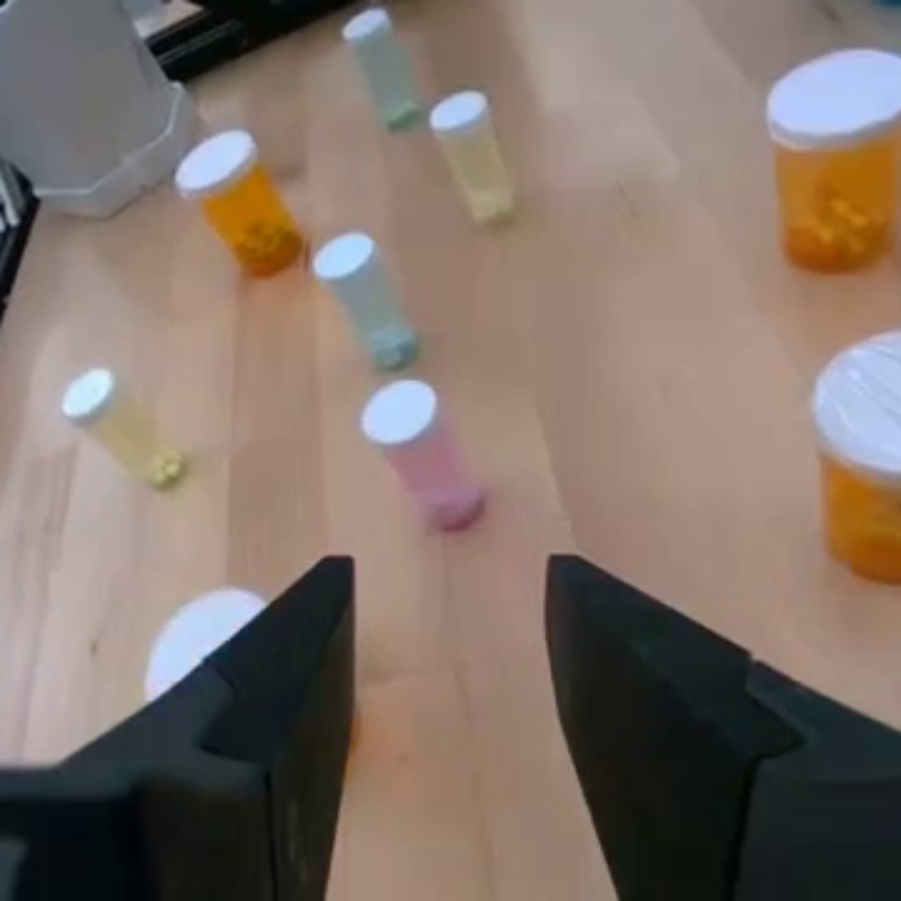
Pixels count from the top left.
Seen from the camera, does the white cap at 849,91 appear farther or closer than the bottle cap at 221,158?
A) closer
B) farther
A) closer
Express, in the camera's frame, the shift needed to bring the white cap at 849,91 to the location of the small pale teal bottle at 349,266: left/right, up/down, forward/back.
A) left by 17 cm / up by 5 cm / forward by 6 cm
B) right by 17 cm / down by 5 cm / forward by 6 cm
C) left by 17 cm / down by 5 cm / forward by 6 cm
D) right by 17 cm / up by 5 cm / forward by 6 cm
C) left by 17 cm / down by 5 cm / forward by 6 cm
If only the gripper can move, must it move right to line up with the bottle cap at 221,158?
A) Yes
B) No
B) No
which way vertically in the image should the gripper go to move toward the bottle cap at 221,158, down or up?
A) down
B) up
B) up
